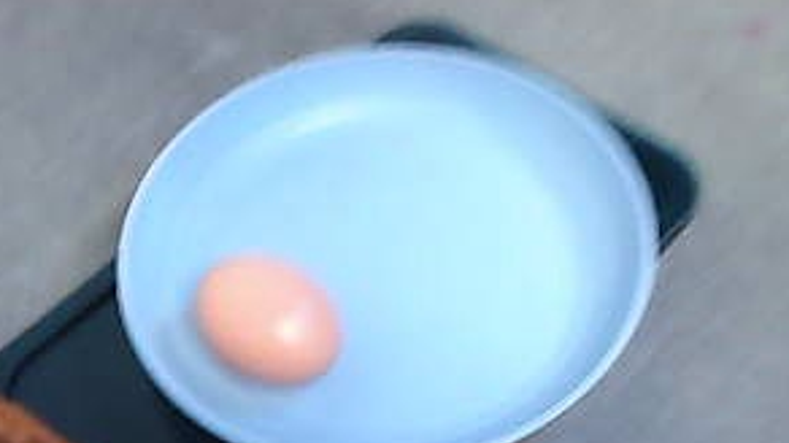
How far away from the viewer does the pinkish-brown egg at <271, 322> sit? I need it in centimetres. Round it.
About 44 centimetres
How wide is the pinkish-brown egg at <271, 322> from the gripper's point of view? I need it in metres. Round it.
About 0.06 metres
